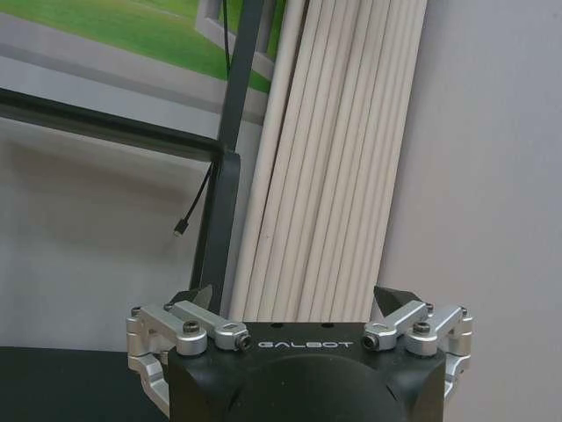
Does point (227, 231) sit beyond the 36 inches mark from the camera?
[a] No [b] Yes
[a]
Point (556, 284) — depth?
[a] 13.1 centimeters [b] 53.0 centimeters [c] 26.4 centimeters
[b]
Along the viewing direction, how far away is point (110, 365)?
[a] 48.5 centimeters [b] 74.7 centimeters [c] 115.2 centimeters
[b]
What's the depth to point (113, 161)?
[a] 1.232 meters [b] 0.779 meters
[b]
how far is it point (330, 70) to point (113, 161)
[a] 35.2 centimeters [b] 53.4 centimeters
[b]
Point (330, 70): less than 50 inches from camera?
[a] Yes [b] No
[a]
